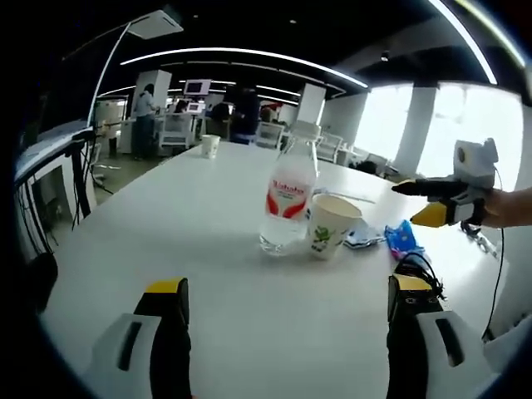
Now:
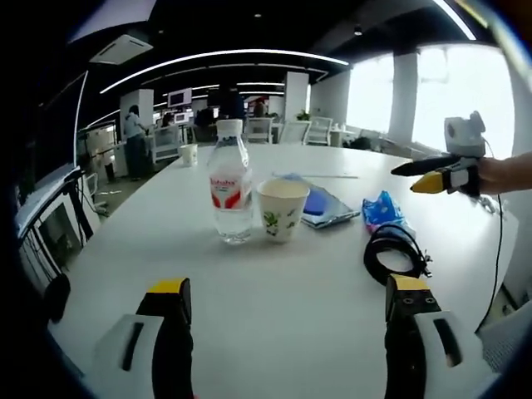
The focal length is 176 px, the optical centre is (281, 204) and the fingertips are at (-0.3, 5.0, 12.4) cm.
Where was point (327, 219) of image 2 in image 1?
[363, 241]
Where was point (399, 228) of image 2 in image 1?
[421, 257]
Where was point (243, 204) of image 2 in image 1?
[303, 216]
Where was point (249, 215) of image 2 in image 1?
[299, 227]
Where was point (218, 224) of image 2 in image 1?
[264, 231]
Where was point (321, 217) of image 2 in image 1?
[355, 238]
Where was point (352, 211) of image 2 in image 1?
[380, 236]
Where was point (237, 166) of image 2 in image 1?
[308, 175]
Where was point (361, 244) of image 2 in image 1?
[389, 269]
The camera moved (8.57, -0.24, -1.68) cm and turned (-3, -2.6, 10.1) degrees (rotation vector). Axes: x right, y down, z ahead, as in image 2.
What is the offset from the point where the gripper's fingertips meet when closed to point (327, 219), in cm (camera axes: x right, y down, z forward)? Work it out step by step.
Match in image 1: (363, 241)
Lens distortion: too large to triangulate
Estimated depth ≈ 30.5 cm
Right of the camera = (x − centre x) × depth / focal length = (327 − 281) × 30.5 / 176 = 8.0 cm
Down from the camera = (y − centre y) × depth / focal length = (219 − 204) × 30.5 / 176 = 2.6 cm
From the fingertips = (right, down, depth) − fingertips = (8.0, 2.6, 30.5) − (-0.3, 5.0, 12.4) = (8.3, -2.4, 18.1) cm
Between the fingers? no
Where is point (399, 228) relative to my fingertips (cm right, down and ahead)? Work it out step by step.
Match in image 1: (421, 257)
Lens distortion: too large to triangulate
Estimated depth ≈ 25.6 cm
Right of the camera ≈ 20.5 cm
Down from the camera ≈ 4.0 cm
From the fingertips = (right, down, depth) − fingertips = (20.5, 4.0, 25.6) − (-0.3, 5.0, 12.4) = (20.8, -1.0, 13.2) cm
Between the fingers? no
